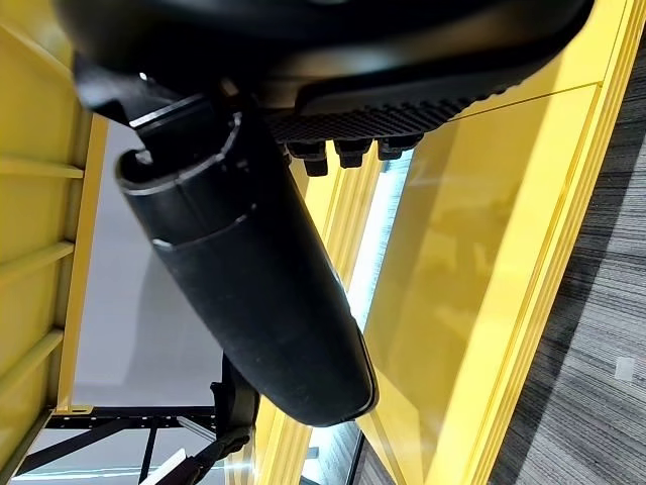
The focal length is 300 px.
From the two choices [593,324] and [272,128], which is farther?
[593,324]

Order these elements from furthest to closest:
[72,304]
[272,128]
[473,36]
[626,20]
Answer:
1. [72,304]
2. [626,20]
3. [272,128]
4. [473,36]

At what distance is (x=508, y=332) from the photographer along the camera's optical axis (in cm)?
49.7

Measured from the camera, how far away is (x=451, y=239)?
0.661m

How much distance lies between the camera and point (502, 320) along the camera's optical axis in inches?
20.14

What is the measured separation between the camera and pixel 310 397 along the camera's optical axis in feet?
0.273

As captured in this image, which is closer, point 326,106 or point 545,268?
point 326,106

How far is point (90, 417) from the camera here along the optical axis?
30.76 inches

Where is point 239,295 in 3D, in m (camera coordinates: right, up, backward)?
(-0.017, -0.009, -0.064)

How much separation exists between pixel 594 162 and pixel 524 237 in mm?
141

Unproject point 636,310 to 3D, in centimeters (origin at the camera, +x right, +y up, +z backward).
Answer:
(53.2, -10.1, -50.7)

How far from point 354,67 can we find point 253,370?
0.070 m

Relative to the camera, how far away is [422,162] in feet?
2.690

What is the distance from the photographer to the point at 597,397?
0.529m

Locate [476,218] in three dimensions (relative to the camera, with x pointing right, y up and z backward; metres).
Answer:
(0.311, 0.065, -0.611)

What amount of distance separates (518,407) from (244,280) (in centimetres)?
79.6

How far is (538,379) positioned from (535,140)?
469 millimetres

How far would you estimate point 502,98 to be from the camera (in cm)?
61.5

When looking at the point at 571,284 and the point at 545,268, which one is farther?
the point at 571,284

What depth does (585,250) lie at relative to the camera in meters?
0.598

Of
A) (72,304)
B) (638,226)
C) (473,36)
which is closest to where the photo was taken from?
(473,36)

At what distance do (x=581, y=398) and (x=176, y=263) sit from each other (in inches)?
29.55

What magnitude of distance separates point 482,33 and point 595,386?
0.726 meters
